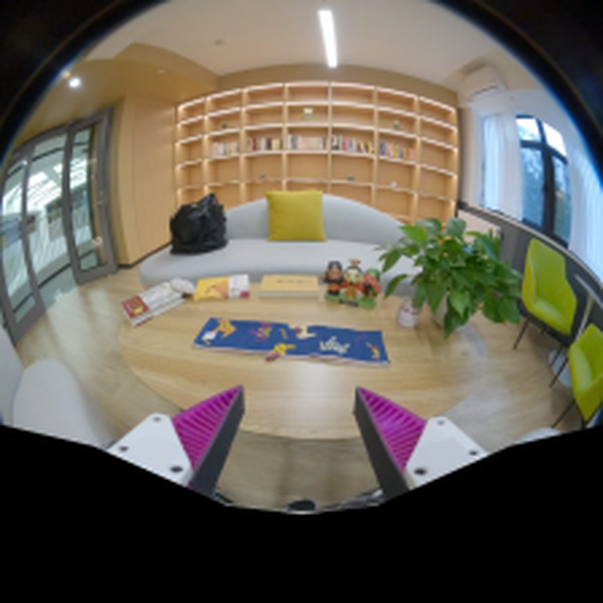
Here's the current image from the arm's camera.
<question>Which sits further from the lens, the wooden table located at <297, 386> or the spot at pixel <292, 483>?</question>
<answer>the spot at pixel <292, 483></answer>
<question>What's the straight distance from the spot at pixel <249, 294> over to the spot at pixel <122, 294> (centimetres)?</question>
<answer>~171.7cm</answer>
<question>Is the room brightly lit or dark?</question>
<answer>Brightly lit.</answer>
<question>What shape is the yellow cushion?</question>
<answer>Roughly square.</answer>
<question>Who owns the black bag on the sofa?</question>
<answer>Can't tell from the photo.</answer>
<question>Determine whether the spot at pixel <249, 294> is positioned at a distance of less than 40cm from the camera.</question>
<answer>nope</answer>
